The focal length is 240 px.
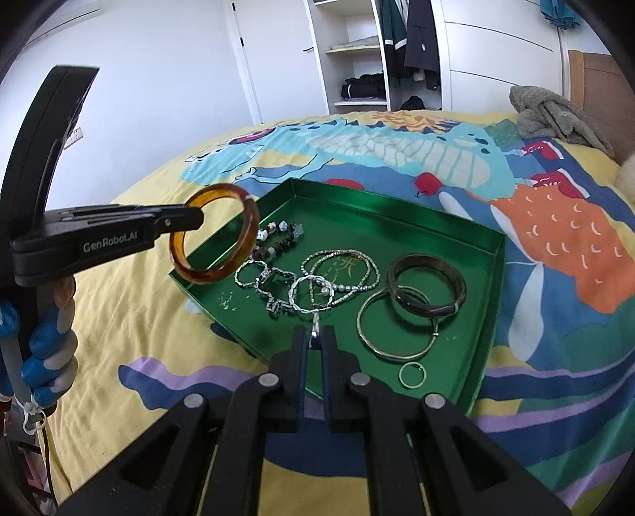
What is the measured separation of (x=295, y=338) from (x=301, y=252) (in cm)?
17.2

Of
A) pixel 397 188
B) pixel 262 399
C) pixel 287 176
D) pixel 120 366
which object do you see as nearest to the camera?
pixel 262 399

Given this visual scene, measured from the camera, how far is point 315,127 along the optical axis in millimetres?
692

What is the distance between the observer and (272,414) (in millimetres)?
67

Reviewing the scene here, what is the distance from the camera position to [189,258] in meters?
0.255

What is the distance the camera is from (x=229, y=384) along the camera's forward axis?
173mm

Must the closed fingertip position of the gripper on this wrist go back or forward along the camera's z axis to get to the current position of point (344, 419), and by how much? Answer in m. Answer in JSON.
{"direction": "back", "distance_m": 0.065}

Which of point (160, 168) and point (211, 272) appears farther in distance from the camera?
point (160, 168)

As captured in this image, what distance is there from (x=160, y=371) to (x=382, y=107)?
1.628 metres

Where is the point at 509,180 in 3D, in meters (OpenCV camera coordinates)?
(0.341, -0.152, 0.304)

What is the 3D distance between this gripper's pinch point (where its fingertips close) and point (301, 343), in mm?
27

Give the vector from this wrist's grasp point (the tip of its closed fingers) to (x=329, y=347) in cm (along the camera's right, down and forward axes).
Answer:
(0.5, -0.2, -2.8)

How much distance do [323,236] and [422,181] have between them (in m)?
0.172

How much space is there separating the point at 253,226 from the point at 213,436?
0.122 meters

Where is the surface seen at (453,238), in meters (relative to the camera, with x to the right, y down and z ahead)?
(0.156, -0.032, 0.241)

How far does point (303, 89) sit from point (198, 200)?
2.195m

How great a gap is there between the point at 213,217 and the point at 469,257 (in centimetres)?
37.1

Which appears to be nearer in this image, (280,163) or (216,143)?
(280,163)

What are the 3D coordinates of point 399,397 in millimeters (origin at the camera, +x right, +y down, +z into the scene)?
(30, 45, 72)

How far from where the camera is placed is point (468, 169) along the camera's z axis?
13.60 inches

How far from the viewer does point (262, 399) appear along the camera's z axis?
6.9 cm

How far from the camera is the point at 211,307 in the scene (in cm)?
23.8

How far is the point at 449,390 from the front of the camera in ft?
0.465

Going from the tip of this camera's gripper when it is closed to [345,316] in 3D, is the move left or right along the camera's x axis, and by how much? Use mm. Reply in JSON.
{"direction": "right", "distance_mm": 25}

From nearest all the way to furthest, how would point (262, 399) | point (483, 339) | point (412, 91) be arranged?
1. point (262, 399)
2. point (483, 339)
3. point (412, 91)

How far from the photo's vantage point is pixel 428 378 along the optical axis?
15.3cm

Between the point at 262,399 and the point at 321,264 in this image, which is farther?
the point at 321,264
